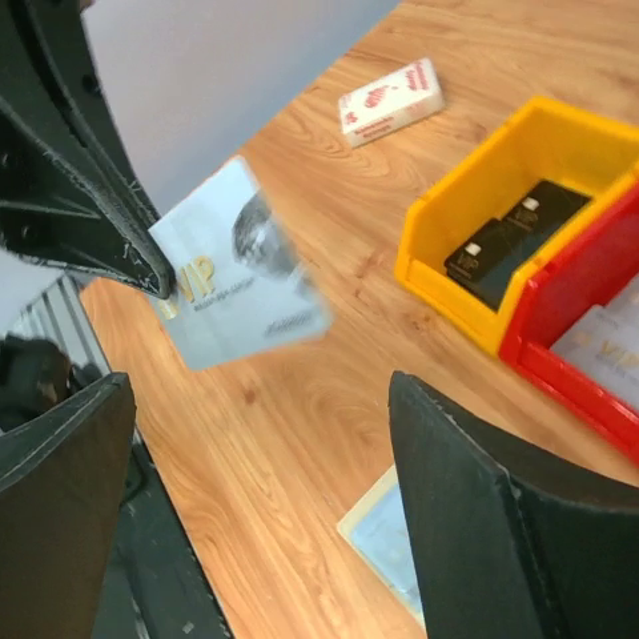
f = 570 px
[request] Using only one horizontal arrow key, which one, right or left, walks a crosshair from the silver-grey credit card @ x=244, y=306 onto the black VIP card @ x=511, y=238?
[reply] right
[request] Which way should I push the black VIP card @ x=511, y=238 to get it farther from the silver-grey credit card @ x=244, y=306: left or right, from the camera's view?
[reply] right
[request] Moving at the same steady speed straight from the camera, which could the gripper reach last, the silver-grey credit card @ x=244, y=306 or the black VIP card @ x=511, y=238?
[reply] the black VIP card
